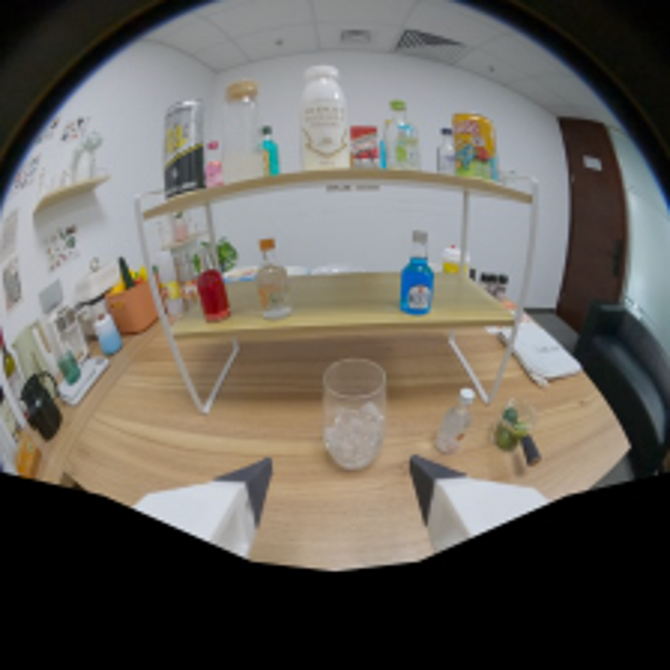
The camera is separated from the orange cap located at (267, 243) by 28.0cm.
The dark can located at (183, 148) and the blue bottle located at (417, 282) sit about 32.2cm from each other.
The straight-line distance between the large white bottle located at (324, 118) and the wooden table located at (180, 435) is 47.2cm.
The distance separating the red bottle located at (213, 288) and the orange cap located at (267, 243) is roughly 9.0cm.
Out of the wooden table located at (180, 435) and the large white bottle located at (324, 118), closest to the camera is the large white bottle.
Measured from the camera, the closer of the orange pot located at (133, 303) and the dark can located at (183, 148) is the dark can.
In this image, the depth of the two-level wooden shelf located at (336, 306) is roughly 34.2cm.
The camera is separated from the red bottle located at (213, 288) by 29.9cm.
